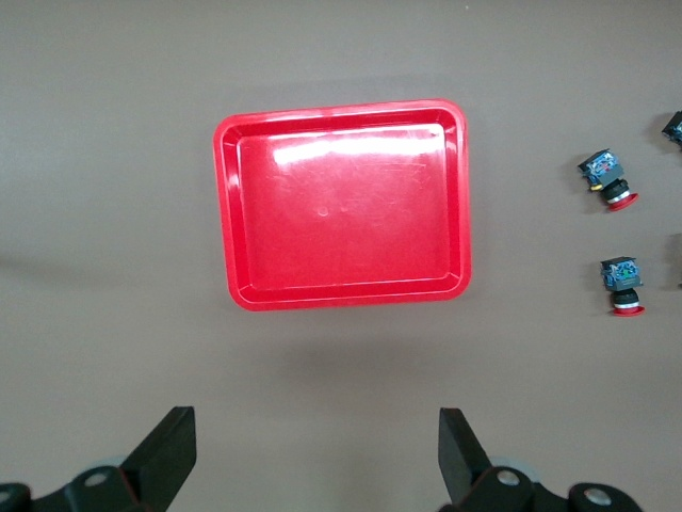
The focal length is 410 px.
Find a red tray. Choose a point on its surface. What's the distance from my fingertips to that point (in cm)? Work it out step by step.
Where the fingertips would meet: at (318, 416), depth ≈ 16.4 cm
Red tray: at (344, 200), depth ≈ 59.1 cm
Forward = object depth - fingertip depth = 59.1 - 16.4 = 42.7 cm
Right of the fingertips ≈ 1.1 cm
Down from the fingertips ≈ -14.9 cm
Straight-line distance = sqrt(forward^2 + right^2 + down^2) = sqrt(42.7^2 + 1.1^2 + (-14.9)^2) = 45.2 cm
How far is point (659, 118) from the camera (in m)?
0.552
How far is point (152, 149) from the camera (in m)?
0.591
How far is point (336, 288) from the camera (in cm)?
60.9
